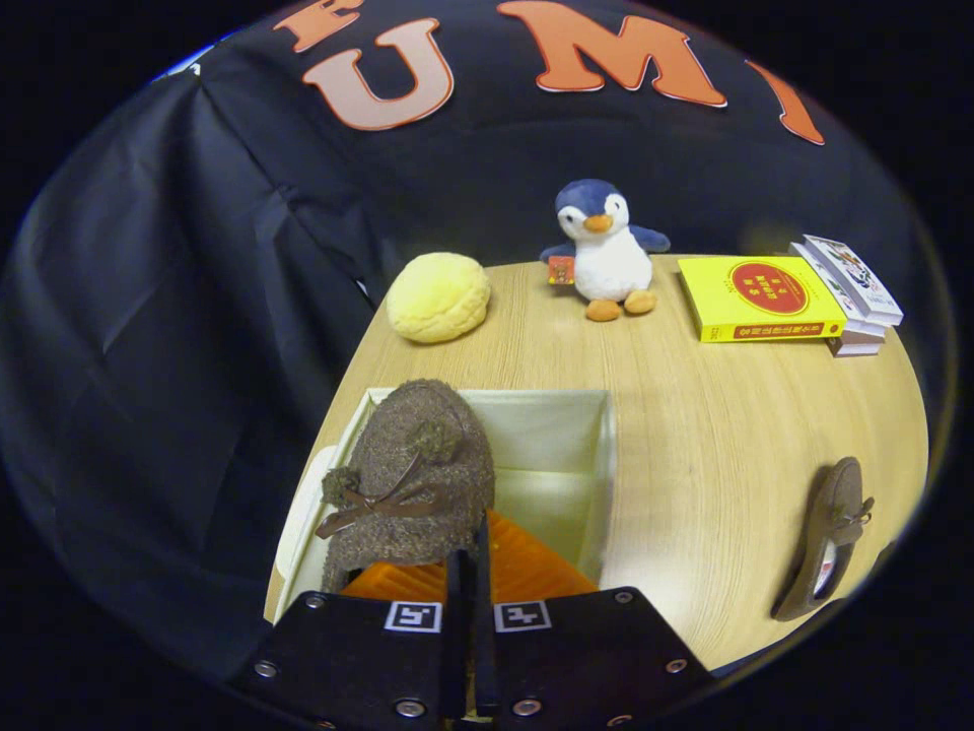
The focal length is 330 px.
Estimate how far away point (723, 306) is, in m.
0.347
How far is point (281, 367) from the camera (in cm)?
75.9
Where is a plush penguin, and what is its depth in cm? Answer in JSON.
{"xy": [607, 247], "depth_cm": 38.8}
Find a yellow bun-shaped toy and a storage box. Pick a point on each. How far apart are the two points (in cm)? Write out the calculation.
Yellow bun-shaped toy: at (435, 301), depth ~ 44.8 cm
Storage box: at (548, 427), depth ~ 24.3 cm
Gap across the image ~ 19.7 cm
Depth gap = 44.8 - 24.3 = 20.5 cm
Straight-line distance = sqrt(gap across the image**2 + depth gap**2) = sqrt(19.7**2 + 20.5**2) = 28.4 cm
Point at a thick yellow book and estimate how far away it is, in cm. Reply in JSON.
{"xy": [742, 301], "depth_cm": 33.6}
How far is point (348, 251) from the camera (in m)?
0.769
